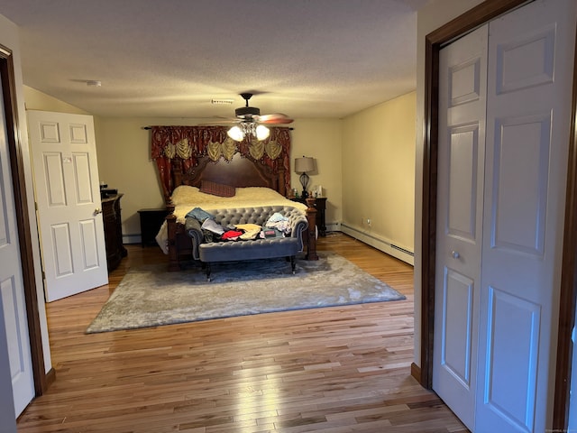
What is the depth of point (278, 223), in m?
5.172
